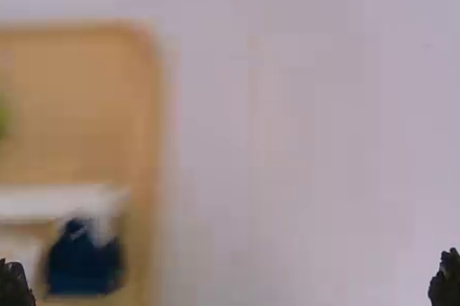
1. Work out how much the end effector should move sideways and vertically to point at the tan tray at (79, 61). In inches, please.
3.7 inches to the left / 0.0 inches up.
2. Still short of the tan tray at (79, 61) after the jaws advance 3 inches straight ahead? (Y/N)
Y.
